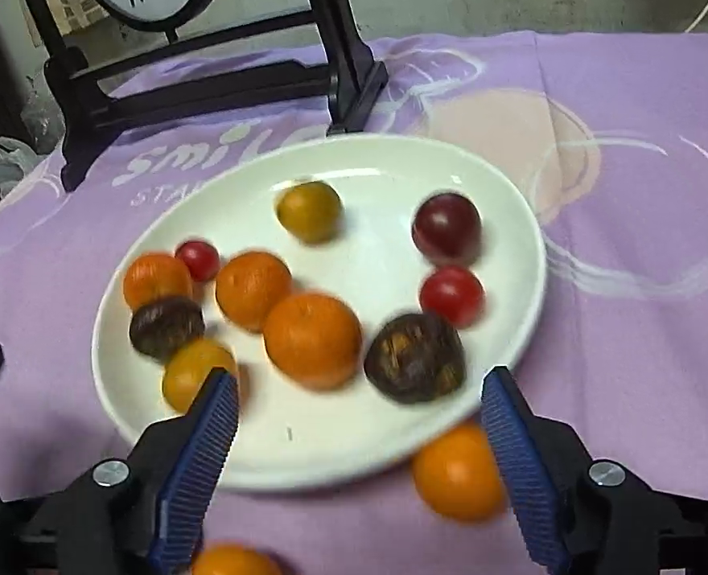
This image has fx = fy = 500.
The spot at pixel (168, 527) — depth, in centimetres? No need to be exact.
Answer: Somewhere near 7 centimeters.
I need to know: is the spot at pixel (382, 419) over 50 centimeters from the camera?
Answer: no
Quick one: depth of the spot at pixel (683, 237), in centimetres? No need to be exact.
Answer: I'd estimate 23 centimeters.
